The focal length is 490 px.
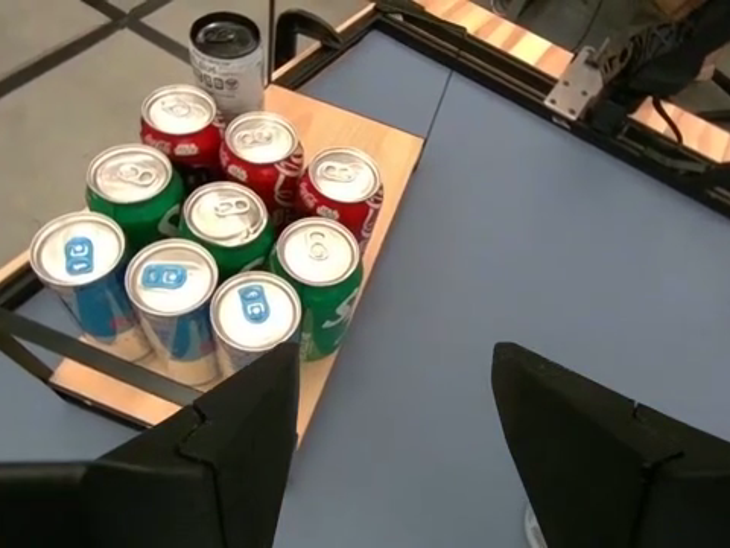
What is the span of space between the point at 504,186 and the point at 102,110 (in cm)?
145.3

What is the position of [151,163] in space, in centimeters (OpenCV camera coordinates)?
(-14.9, -7.7, 33.7)

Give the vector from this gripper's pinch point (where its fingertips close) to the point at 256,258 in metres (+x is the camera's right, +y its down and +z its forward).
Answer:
(-0.080, -0.030, 0.217)

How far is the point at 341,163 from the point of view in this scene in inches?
14.63

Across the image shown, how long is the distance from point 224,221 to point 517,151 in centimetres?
48.0

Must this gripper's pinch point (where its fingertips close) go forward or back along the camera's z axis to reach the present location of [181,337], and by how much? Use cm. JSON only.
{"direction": "forward", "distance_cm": 18.5}

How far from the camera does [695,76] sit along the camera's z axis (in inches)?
22.47

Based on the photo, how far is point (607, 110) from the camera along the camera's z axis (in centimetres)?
67.0

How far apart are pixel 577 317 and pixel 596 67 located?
16.08 inches

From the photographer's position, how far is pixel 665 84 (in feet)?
1.948

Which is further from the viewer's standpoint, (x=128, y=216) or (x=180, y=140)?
(x=180, y=140)

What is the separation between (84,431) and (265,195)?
0.246m

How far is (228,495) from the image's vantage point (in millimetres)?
62

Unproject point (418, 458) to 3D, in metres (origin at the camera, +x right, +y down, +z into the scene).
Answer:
(0.047, 0.164, 0.436)

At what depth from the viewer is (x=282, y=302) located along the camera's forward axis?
291 mm

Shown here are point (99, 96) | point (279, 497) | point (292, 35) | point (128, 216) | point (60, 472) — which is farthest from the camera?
point (99, 96)

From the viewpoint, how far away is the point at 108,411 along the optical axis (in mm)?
379

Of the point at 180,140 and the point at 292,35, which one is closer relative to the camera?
the point at 180,140

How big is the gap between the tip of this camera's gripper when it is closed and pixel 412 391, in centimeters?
37.1

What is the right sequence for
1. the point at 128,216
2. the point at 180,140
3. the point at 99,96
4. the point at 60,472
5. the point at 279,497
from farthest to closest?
1. the point at 99,96
2. the point at 180,140
3. the point at 128,216
4. the point at 279,497
5. the point at 60,472

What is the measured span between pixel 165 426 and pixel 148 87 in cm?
185.5

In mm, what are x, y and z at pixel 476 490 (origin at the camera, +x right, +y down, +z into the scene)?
(97, 190, 430)

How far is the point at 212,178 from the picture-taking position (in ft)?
1.260

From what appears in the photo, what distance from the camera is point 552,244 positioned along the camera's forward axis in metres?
0.597

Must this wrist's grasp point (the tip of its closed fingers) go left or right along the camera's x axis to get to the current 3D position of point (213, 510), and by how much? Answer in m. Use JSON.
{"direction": "left", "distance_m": 0.025}

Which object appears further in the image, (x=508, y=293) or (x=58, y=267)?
(x=508, y=293)

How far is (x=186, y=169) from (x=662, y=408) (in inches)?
20.06
